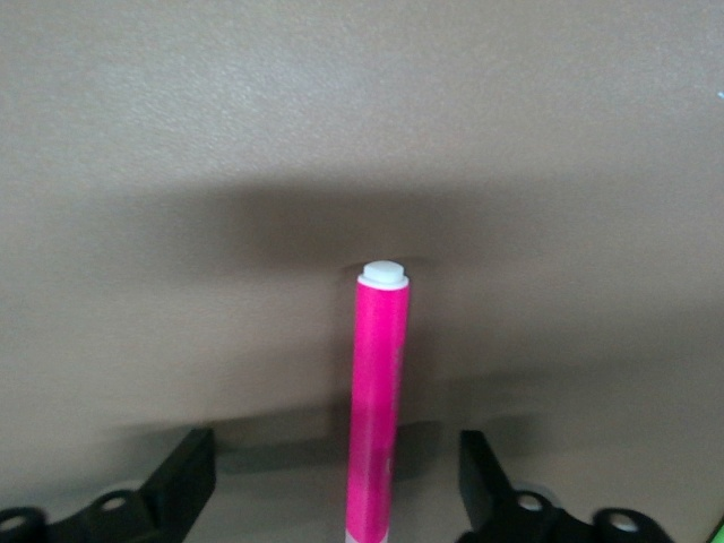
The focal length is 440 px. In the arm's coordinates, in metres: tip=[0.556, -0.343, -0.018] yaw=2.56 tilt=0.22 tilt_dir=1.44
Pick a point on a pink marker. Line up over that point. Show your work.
Pink marker: pixel (379, 406)
Going straight down, the gripper lands at: (338, 442)
Error right in the image: about 0.013 m
Error up in the image: about 0.031 m
Image right, in the arm's axes = (cos(yaw), sin(yaw)) = (cos(2.56), sin(2.56)) = (-0.836, 0.549)
Image up, in the arm's axes = (-sin(yaw), cos(yaw)) = (-0.549, -0.836)
Move = error right * image right + error up * image up = 0.013 * (-0.836, 0.549) + 0.031 * (-0.549, -0.836) = (-0.028, -0.019) m
Goal = tip + move = (0.556, -0.343) + (-0.028, -0.019) = (0.528, -0.362) m
Length of the move = sqrt((-0.028)^2 + (-0.019)^2) = 0.034 m
Lined up before moving (within 0.02 m)? 0.034 >= 0.02, so no
